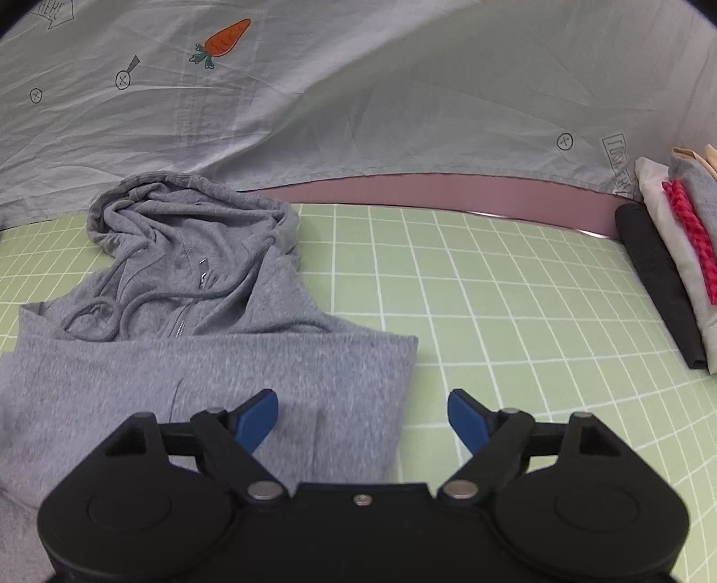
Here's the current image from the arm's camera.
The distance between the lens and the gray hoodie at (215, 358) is 179 millimetres.
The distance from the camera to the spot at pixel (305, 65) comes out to 264 millimetres.
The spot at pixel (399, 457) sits 182 millimetres from the camera.
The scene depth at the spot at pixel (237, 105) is 291 millimetres.
